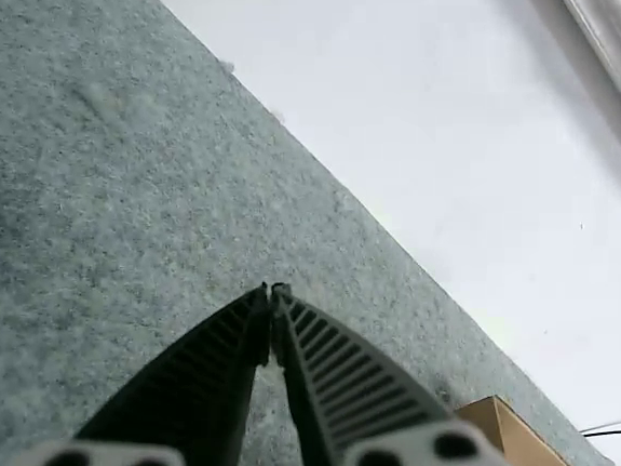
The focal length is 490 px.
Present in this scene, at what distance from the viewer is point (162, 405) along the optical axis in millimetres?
89

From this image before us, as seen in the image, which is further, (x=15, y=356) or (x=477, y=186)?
(x=477, y=186)

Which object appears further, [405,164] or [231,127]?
[405,164]

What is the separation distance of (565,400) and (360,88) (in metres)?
0.483

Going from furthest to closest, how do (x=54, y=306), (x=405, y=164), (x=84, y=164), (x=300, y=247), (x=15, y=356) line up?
(x=405, y=164) > (x=300, y=247) > (x=84, y=164) > (x=54, y=306) > (x=15, y=356)

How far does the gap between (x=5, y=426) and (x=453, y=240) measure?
430 millimetres

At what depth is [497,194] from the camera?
0.471 m

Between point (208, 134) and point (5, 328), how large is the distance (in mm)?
205

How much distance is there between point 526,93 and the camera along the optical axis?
0.416m

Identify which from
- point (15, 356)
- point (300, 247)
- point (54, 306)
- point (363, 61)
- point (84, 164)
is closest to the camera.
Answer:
point (15, 356)

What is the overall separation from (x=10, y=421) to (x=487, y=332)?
518mm

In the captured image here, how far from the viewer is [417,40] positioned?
0.400 m

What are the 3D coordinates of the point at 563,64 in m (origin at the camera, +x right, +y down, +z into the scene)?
(0.203, -0.136, 0.400)

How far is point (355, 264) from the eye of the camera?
0.419 m

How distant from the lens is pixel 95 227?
0.231 meters

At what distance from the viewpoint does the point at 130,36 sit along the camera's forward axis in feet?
1.099

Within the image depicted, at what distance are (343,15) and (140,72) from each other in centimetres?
17.1

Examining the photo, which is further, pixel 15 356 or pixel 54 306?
pixel 54 306

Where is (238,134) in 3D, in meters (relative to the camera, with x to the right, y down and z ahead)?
(-0.057, -0.077, 0.380)

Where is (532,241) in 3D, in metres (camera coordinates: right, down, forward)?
(0.223, 0.009, 0.498)

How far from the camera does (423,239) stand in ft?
1.674

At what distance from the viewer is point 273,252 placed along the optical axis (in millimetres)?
335

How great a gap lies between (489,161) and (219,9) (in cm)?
27.2
